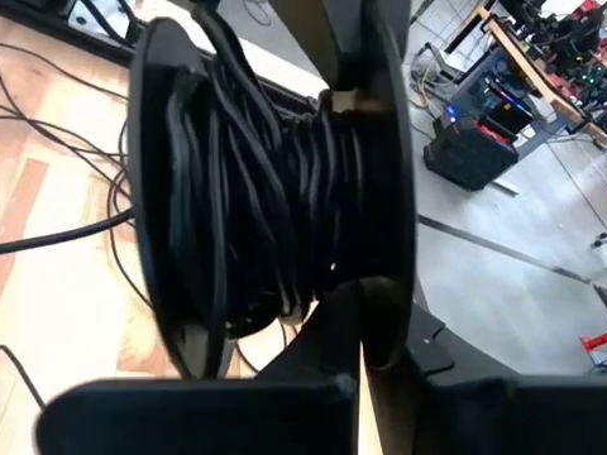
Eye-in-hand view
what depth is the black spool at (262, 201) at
8.4 centimetres
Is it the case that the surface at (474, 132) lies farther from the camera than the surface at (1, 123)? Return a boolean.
true
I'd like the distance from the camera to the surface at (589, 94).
279.7 centimetres
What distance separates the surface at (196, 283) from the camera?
8.1 centimetres
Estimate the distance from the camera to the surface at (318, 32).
7.2 centimetres
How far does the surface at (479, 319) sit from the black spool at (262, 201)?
210.5 centimetres
